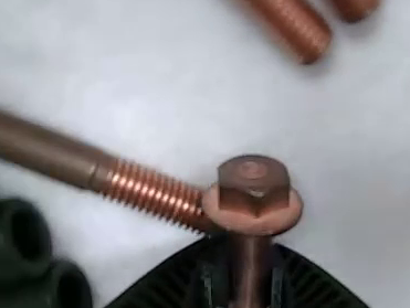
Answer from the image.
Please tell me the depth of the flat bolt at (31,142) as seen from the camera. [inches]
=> Around 4.6 inches.
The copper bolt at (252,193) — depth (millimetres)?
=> Around 107 millimetres.
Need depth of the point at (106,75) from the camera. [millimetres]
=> Around 119 millimetres.
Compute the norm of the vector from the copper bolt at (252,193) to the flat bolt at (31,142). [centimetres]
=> Around 5.1 centimetres.
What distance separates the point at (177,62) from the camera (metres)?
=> Around 0.116 metres.
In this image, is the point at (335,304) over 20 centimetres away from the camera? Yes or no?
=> No.
